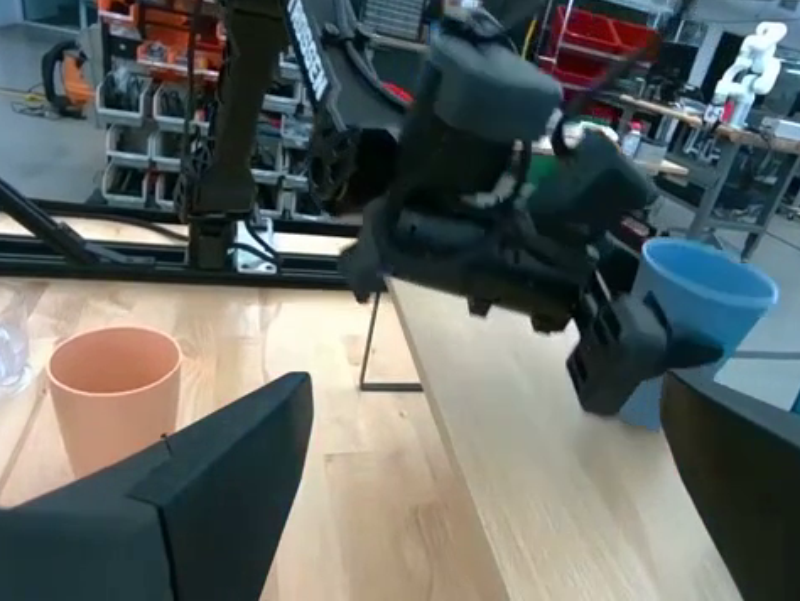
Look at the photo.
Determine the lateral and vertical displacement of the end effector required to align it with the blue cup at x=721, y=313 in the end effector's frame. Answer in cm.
14.2 centimetres to the right, 5.2 centimetres down
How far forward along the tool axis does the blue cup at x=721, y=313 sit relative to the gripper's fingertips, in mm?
approximately 171 millimetres
